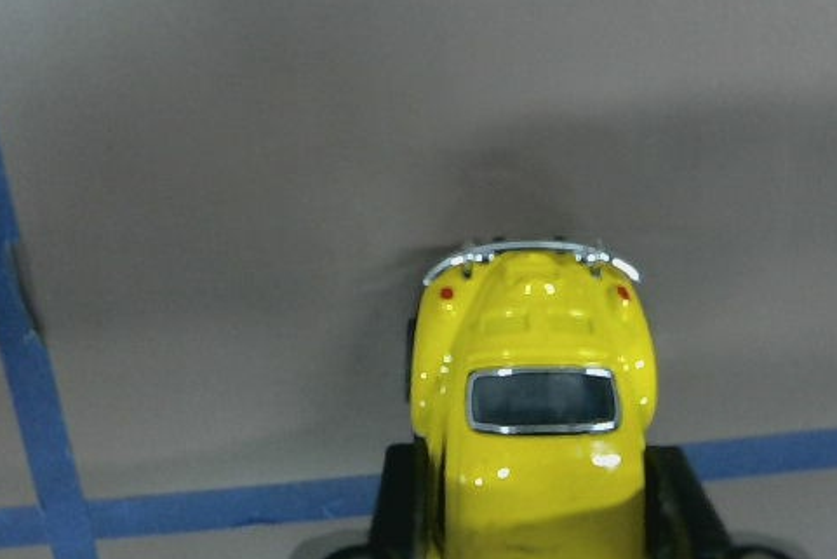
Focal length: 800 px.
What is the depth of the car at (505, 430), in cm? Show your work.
True size ≈ 4.2 cm
Endpoints: (415, 430), (644, 430)
Size in pixels = 644 - 415 = 229 px
Distance from the camera = focal length · true size / size in pixels = 800 · 4.2 / 229 = 14.7 cm
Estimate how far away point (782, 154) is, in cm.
16.6
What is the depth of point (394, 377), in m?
0.17
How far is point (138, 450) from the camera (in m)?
0.18
